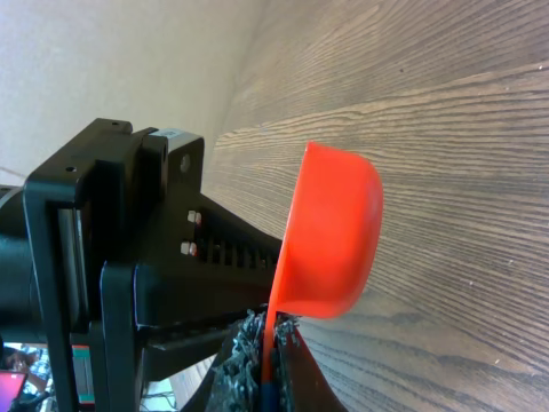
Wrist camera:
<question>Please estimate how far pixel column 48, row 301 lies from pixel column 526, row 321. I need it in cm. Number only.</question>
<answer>20</answer>
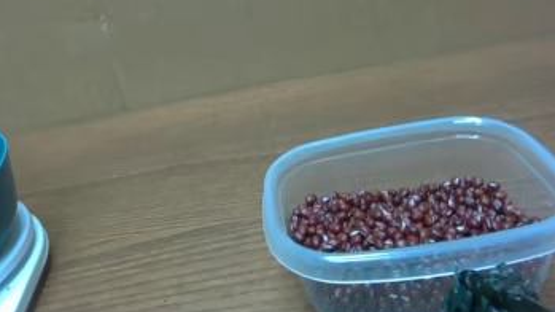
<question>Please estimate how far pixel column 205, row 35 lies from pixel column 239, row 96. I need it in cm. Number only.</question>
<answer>8</answer>
